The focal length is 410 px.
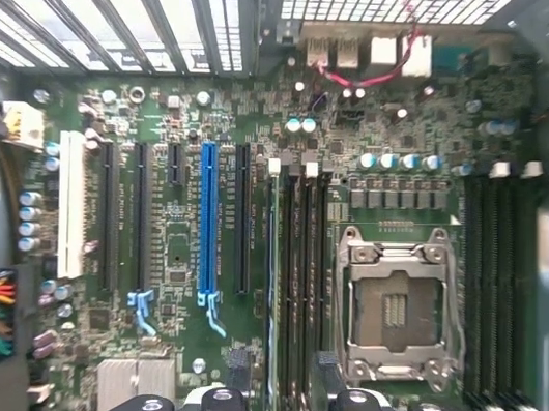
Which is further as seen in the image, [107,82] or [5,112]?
[107,82]

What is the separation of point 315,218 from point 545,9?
6.11 inches

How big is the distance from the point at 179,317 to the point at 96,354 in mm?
56

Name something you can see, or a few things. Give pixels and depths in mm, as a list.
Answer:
- metal-framed processor socket [392, 312]: 255 mm

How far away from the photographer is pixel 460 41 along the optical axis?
0.246 meters

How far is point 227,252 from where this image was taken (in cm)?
25.3

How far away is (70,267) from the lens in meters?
0.234

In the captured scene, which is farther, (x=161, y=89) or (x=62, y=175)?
(x=161, y=89)

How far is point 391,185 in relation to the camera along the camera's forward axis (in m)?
0.260

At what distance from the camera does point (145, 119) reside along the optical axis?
253mm

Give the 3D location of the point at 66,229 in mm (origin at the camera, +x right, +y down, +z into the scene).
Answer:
(-122, 14, 235)

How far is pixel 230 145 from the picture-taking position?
0.839 feet

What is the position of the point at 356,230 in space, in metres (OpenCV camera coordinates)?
(0.051, 0.016, 0.258)

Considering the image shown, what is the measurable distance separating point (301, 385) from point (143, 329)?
104mm

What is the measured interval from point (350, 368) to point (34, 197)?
8.60 inches

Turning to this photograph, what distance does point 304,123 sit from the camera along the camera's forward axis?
0.251 metres

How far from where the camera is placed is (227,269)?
0.252m
